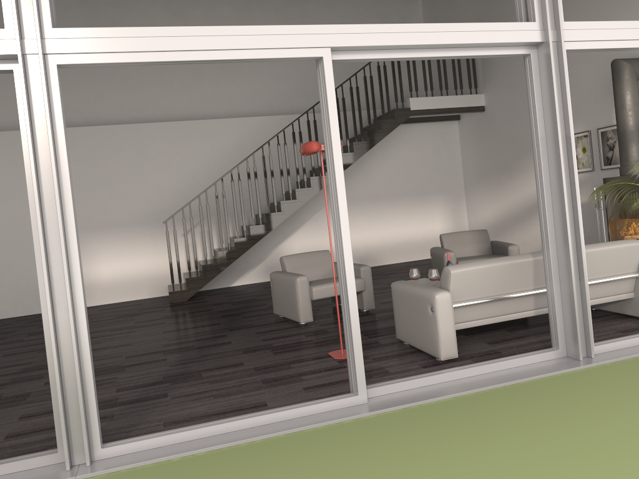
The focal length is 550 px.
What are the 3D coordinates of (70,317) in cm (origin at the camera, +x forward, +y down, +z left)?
(291, 52, 131)

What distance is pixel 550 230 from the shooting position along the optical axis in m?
3.88

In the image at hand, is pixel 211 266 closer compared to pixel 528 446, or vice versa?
pixel 528 446

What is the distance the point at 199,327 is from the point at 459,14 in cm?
787

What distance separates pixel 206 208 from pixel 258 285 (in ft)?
5.40

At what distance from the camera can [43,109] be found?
2931mm

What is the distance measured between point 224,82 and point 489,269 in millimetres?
8002

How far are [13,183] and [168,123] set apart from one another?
2653 millimetres

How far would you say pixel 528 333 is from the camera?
4.70m

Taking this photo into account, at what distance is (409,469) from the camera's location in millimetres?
2569

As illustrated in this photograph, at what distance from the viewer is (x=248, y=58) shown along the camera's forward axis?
3.24 metres

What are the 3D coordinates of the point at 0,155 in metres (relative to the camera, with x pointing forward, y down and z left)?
(8.90, -1.01, 5.14)

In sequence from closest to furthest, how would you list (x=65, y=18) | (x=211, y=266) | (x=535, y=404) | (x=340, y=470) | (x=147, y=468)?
(x=340, y=470) < (x=147, y=468) < (x=535, y=404) < (x=211, y=266) < (x=65, y=18)

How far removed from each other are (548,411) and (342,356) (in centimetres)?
185

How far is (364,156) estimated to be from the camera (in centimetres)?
1061

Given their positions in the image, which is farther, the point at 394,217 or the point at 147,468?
the point at 394,217

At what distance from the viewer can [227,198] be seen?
32.4 feet

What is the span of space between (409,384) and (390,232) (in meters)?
7.25

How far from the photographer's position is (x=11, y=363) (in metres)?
5.64

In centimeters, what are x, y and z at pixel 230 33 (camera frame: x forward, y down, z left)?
(320, -107, 51)

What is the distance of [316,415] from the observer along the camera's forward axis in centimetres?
330

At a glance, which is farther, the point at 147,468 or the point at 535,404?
the point at 535,404

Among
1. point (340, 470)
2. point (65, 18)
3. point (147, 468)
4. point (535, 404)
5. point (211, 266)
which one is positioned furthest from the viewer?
point (65, 18)
